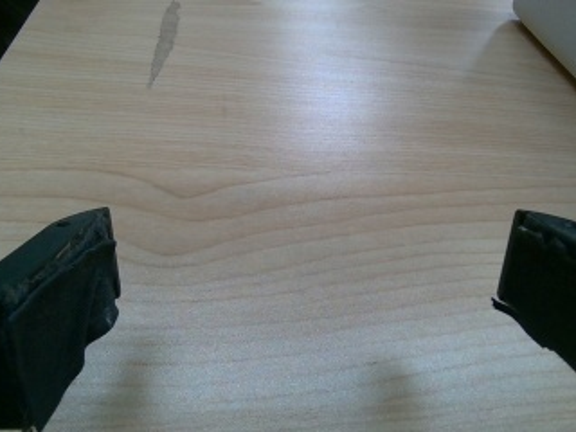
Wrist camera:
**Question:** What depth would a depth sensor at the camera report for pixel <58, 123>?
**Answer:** 157 mm

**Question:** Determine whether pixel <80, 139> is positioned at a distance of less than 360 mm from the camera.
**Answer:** yes

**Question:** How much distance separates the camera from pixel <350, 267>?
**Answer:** 134 mm

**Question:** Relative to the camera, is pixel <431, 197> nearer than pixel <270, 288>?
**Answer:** no

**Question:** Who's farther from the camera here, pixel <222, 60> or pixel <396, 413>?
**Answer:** pixel <222, 60>

